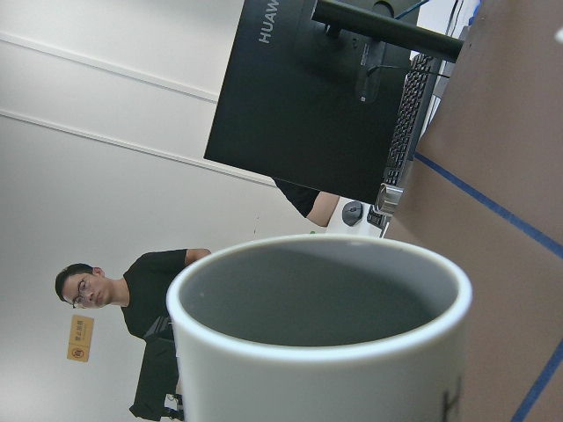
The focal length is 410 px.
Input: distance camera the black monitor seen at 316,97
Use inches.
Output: approximately 27.7 in
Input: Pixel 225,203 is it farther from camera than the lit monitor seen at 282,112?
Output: no lit monitor in view
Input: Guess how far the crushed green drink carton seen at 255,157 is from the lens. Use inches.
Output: not visible
